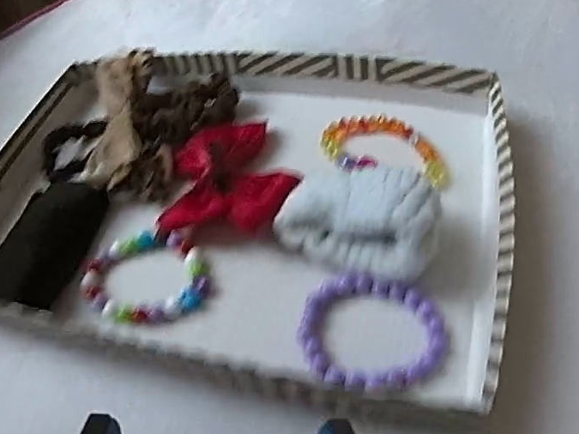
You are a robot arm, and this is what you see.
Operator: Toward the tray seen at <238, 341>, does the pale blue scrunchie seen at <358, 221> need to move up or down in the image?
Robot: Down
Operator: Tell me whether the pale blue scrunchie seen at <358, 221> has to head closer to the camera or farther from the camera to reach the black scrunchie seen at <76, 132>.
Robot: Farther
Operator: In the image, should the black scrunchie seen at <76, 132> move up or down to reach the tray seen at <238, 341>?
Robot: Down
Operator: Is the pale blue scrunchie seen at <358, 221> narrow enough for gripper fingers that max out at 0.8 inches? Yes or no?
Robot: No
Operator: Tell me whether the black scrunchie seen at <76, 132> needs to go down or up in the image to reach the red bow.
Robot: Down
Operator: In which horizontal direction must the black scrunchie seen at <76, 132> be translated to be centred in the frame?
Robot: Right
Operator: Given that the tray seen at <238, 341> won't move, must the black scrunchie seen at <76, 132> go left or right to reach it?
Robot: Right
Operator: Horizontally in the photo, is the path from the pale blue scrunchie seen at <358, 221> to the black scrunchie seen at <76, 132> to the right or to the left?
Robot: Left
